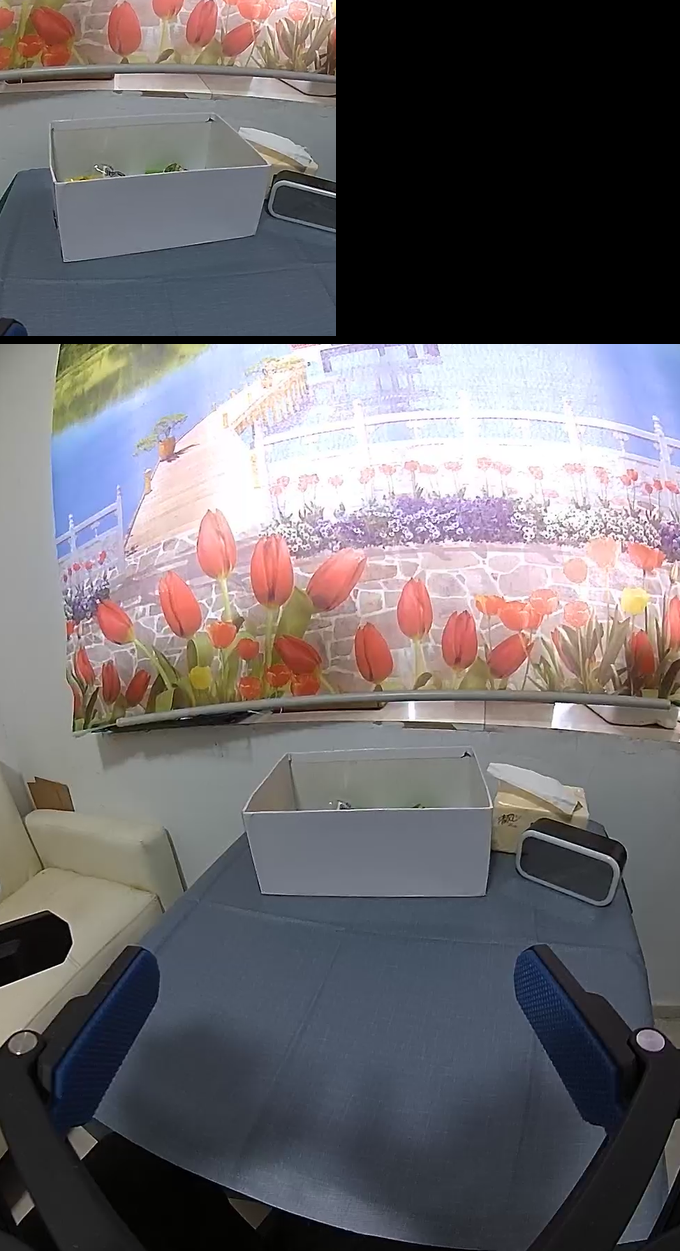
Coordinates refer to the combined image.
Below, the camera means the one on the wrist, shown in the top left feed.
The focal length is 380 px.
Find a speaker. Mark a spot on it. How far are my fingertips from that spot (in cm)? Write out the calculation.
Where the fingertips would meet: pixel (186, 310), depth ≈ 13.1 cm
Speaker: pixel (312, 204), depth ≈ 58.6 cm
Ahead = object depth - fingertip depth = 58.6 - 13.1 = 45.5 cm
Right of the fingertips ≈ 20.0 cm
Down from the fingertips ≈ -4.6 cm
Total distance = √(ahead² + right² + down²) = √(45.5² + 20.0² + (-4.6)²) = 49.9 cm
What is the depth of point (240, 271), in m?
0.502
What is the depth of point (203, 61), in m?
0.699
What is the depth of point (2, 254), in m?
0.475
